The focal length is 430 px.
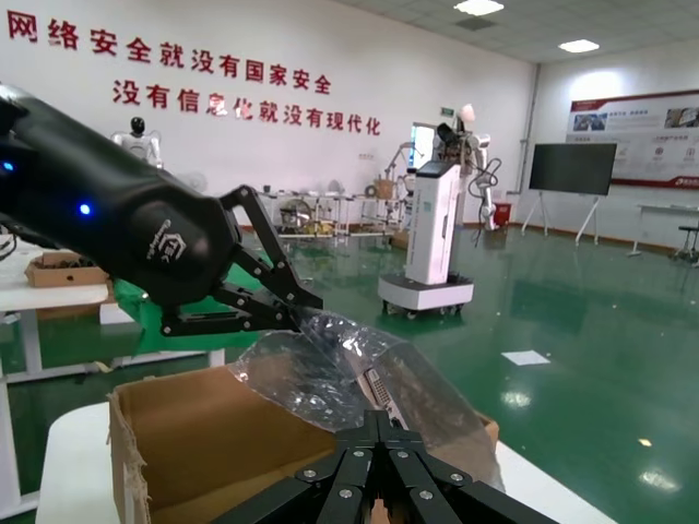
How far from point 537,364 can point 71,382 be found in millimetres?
2601

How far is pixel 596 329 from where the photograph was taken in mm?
3378

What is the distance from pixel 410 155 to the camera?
684.7 centimetres

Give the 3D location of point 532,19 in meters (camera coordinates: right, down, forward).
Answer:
(2.554, -3.476, 5.984)

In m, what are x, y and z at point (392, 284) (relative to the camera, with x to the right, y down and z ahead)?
(0.312, 0.150, 3.276)

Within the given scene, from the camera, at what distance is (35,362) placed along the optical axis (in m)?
2.07

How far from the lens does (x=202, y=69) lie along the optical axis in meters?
5.26

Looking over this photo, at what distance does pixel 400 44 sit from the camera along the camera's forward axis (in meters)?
6.41

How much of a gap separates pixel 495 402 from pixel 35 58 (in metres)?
5.57

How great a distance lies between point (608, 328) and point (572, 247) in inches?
153.73

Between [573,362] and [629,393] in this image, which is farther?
[573,362]

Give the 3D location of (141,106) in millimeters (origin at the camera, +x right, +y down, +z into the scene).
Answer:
(-2509, -1890, 5061)

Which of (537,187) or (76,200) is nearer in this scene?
(76,200)

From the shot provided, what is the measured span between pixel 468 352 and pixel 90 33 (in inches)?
204.35

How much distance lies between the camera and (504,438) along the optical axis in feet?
6.14

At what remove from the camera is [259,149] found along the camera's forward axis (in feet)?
18.72

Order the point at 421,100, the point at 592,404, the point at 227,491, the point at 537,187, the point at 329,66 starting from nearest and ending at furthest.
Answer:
the point at 227,491 → the point at 592,404 → the point at 329,66 → the point at 421,100 → the point at 537,187

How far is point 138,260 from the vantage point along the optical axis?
0.860 feet

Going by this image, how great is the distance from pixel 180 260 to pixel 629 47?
8342mm

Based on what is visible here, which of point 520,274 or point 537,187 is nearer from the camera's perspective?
point 520,274

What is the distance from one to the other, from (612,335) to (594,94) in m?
5.36

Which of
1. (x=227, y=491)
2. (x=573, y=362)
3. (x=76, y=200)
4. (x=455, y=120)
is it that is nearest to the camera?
(x=76, y=200)

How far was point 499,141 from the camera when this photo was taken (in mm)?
7642
